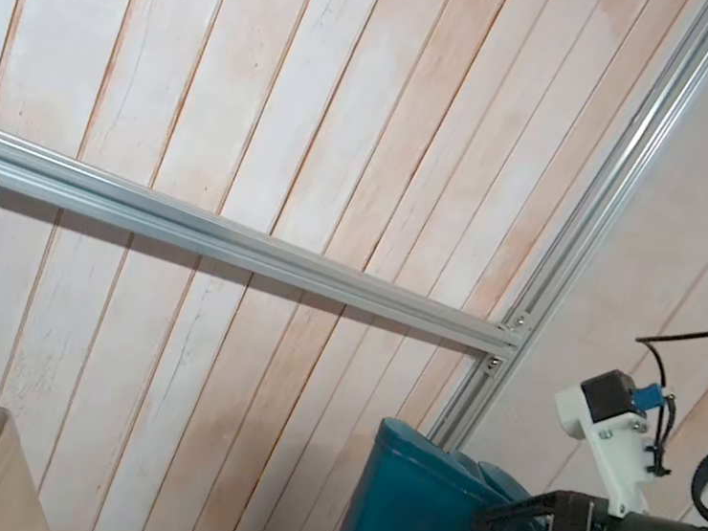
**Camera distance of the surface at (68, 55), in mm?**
About 447 mm.

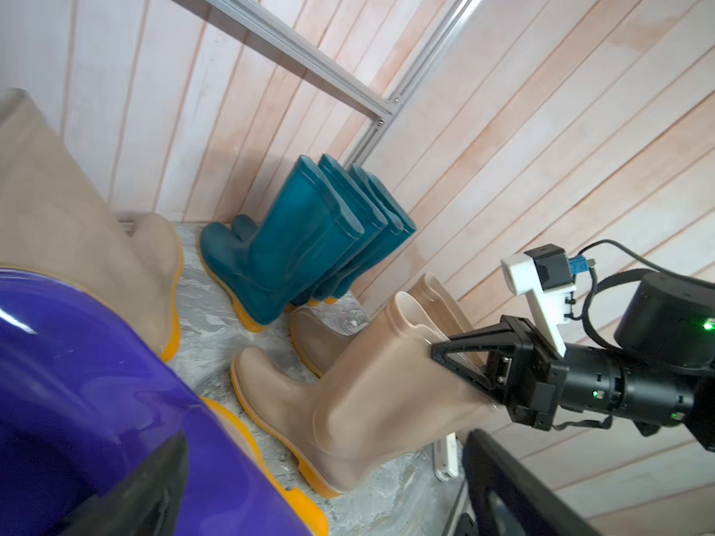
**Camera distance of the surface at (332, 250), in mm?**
About 441 mm.

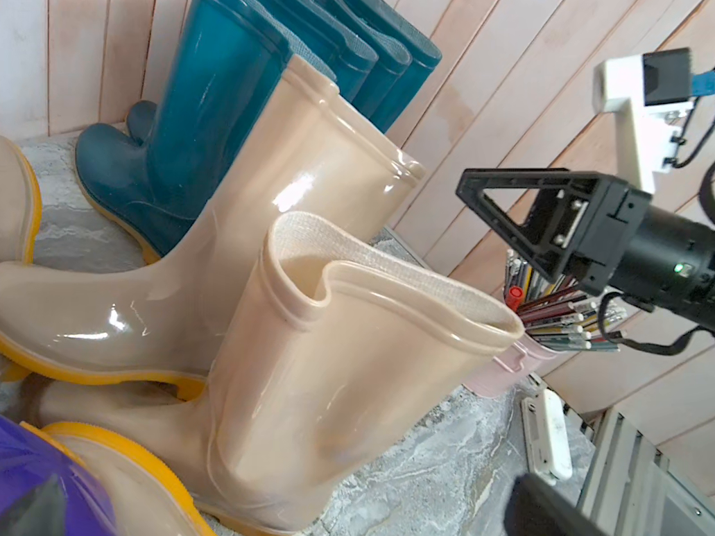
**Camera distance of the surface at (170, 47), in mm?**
About 596 mm.

